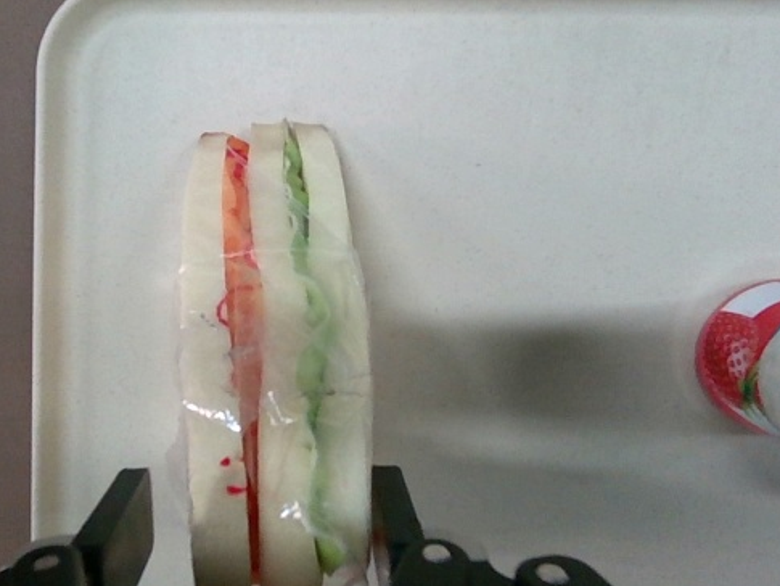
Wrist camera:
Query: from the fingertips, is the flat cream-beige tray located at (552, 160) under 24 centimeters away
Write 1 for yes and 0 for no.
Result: 1
